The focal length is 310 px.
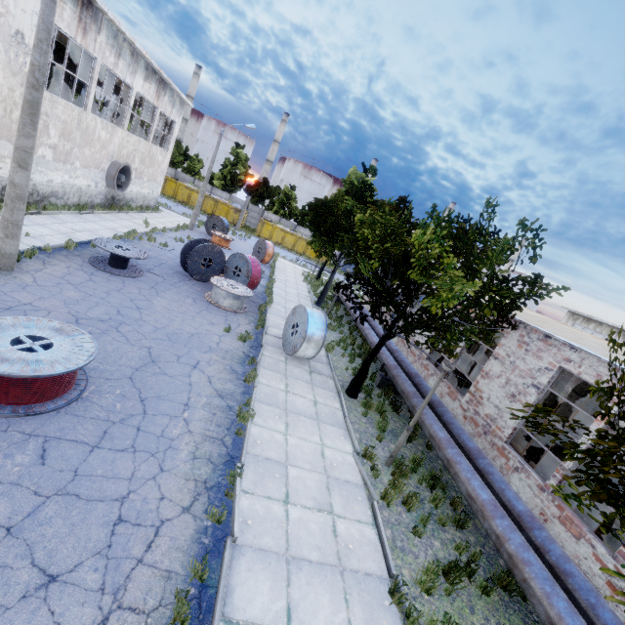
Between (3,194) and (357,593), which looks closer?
(357,593)

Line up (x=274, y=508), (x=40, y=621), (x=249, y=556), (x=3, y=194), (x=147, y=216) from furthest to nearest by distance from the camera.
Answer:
(x=147, y=216) → (x=3, y=194) → (x=274, y=508) → (x=249, y=556) → (x=40, y=621)

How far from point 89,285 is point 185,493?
8.77m

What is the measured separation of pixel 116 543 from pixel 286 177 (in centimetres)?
8383

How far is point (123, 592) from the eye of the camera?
156 inches

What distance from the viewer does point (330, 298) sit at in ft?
84.1

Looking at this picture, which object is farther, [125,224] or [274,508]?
[125,224]

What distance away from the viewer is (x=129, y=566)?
166 inches

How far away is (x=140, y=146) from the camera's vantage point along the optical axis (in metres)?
23.4

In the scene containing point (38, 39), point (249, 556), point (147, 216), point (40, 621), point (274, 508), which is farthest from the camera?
point (147, 216)

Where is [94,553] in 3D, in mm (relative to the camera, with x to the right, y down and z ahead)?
(-2922, 3223, 4184)

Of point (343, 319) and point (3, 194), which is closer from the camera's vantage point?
point (3, 194)

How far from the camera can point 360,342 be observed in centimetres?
1855

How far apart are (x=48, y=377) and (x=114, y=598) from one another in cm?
382

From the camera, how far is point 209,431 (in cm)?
705

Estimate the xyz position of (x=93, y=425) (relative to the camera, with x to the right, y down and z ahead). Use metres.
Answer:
(-4.17, 2.14, 5.94)

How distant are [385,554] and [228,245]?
2561 centimetres

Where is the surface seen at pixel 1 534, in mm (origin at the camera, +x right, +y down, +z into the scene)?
(-3944, 2817, 3963)

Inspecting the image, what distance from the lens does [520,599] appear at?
6426 mm

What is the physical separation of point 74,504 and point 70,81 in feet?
118

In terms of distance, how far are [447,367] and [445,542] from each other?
386 cm

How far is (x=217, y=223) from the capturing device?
96.0ft

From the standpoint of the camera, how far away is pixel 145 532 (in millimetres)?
4664
